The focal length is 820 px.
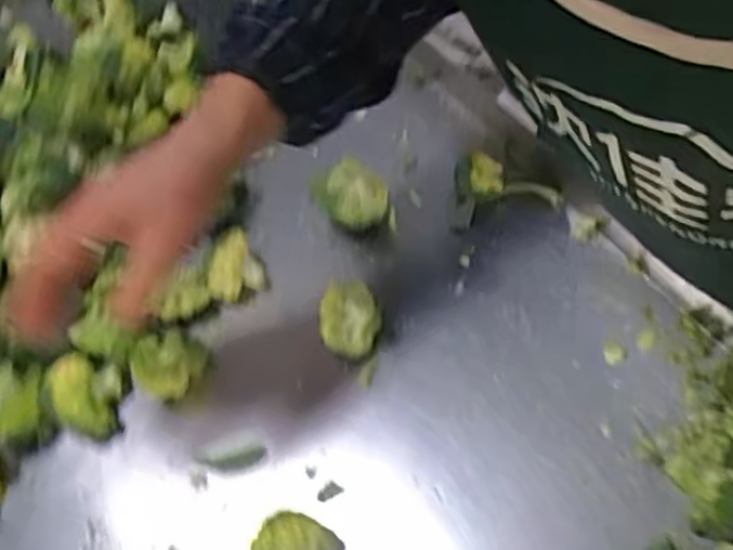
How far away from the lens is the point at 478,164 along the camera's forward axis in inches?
23.52

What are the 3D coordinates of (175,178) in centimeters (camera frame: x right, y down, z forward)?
(-10.4, -5.3, 45.5)

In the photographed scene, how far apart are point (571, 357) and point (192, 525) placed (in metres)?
0.264

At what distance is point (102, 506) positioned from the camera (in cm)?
54.3

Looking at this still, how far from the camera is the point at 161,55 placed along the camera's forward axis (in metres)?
0.744

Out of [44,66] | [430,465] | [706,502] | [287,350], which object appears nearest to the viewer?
[706,502]

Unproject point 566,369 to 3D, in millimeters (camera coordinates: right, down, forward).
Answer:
(129, 61, 523)

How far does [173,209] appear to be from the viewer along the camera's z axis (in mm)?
451

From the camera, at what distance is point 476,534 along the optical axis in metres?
0.477

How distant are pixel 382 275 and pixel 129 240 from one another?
0.700ft

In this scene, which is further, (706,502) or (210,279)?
(210,279)

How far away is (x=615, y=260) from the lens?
0.556m

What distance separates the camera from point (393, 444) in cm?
51.8

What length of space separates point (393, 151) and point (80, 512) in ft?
1.153

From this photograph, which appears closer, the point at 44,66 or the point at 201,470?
the point at 201,470

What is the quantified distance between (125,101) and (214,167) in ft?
0.992

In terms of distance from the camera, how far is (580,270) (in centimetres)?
56.0

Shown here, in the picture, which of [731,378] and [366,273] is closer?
[731,378]

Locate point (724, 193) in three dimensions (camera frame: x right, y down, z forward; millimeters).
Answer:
(144, -33, 325)

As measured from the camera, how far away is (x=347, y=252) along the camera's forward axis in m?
0.623

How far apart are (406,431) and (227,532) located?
12.7 cm

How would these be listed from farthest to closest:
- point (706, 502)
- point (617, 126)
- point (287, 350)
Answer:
point (287, 350), point (706, 502), point (617, 126)

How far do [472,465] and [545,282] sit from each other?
0.457 ft
